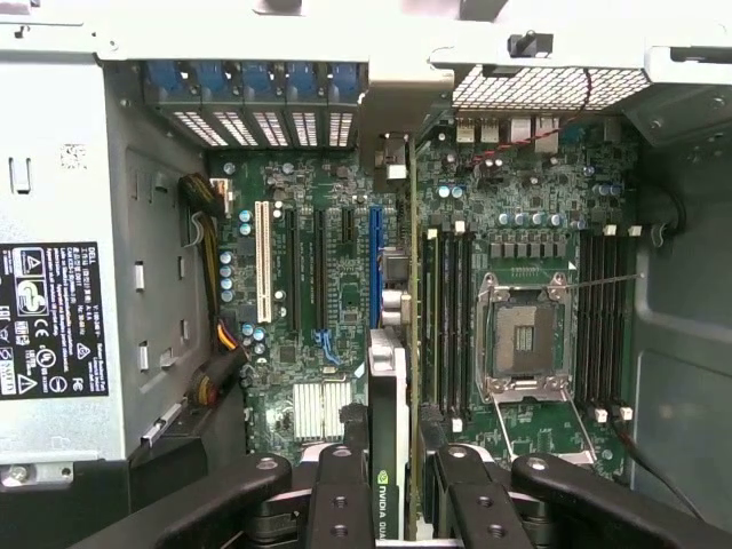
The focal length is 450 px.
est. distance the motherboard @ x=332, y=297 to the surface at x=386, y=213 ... 0.075 m.
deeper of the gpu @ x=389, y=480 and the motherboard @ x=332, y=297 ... The motherboard.
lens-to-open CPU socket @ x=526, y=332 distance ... 0.351 m.
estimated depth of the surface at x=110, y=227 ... 0.183 m.
